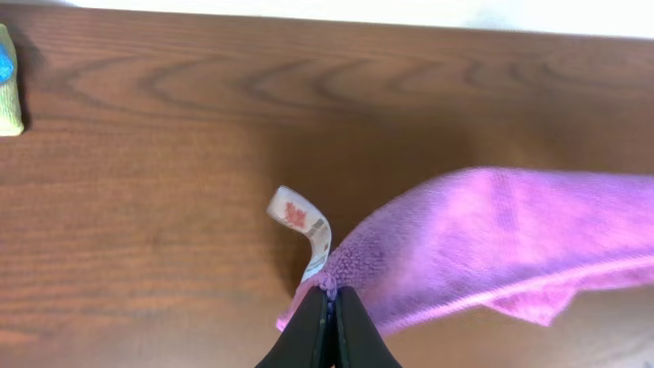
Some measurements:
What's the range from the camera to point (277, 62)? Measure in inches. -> about 16.9 inches
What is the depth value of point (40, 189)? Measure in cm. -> about 32.0 centimetres
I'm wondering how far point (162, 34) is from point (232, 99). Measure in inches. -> about 4.6 inches
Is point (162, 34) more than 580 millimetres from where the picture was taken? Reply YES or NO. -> NO
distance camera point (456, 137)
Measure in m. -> about 0.472 metres
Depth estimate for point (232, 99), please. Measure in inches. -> about 15.7 inches
